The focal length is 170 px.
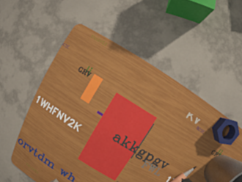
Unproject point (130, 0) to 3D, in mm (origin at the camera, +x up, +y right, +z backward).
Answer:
(146, 12, -254)

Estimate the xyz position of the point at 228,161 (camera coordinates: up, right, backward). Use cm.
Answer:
(-10.1, 15.7, -20.5)

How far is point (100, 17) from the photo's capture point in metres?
0.257

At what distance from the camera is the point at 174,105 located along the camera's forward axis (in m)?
0.249

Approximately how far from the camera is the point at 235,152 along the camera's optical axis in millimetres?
241

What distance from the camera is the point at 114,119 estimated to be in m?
0.255

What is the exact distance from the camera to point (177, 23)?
0.249m

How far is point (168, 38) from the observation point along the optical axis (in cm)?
25.0

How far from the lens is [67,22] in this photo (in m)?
0.261

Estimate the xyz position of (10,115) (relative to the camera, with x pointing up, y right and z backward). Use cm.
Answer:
(-4.0, -20.2, -27.1)

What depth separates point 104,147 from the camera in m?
0.257

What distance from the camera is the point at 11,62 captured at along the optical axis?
270 millimetres
